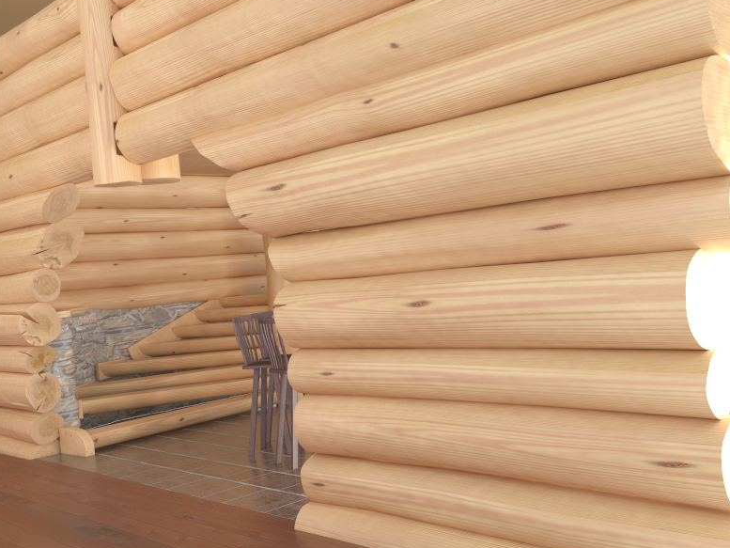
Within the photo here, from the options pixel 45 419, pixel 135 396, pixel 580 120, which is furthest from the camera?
pixel 135 396

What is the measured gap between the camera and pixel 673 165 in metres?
3.62

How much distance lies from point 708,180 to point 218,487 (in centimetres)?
476

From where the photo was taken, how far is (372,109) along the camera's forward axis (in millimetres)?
4928

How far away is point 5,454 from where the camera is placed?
9.29m

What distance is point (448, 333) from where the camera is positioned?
458 centimetres

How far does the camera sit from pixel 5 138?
8891mm

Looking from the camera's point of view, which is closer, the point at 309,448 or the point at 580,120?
the point at 580,120

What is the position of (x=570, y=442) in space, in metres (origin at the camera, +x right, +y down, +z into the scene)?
(1.00, 0.82, 4.01)

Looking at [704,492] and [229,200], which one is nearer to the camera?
[704,492]

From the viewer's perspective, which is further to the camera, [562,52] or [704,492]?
[562,52]

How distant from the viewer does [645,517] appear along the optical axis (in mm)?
3817

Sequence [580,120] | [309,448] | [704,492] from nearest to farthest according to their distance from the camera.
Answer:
[704,492] < [580,120] < [309,448]

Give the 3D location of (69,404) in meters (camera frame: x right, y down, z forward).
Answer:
(-3.20, 1.42, 9.19)

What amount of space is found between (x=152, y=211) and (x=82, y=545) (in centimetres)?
632

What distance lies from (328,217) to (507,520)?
2134 millimetres

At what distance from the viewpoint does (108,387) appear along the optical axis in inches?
400

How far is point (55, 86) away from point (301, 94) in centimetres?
391

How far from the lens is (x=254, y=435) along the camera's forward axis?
7.98 metres

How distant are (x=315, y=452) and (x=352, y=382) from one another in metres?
0.75

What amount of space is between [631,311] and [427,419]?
146 cm

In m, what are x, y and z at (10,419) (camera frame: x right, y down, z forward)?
(-3.88, 1.60, 9.33)

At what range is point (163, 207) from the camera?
1146cm
